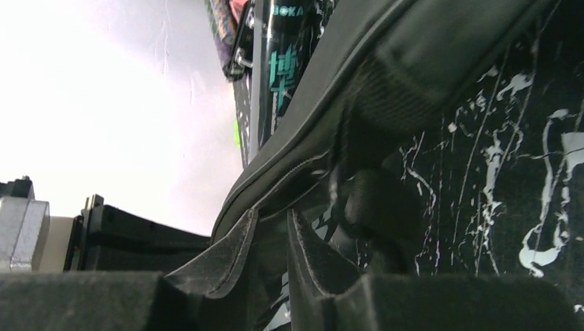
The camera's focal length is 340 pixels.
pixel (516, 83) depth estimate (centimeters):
21
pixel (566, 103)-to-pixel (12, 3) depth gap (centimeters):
42
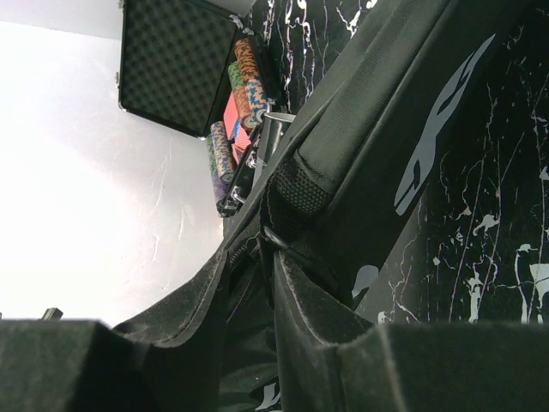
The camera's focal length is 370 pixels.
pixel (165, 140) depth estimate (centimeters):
86
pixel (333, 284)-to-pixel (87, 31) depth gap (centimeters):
62
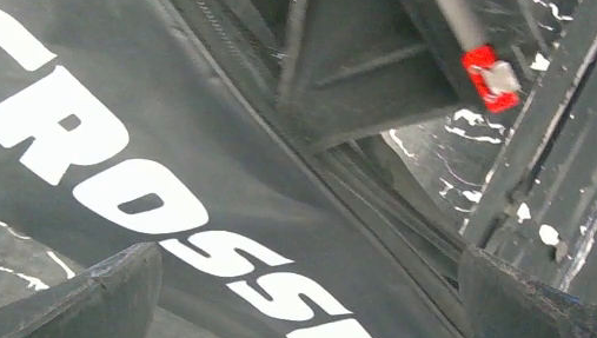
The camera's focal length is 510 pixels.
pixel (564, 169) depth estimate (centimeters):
37
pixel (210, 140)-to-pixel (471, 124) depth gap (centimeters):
14
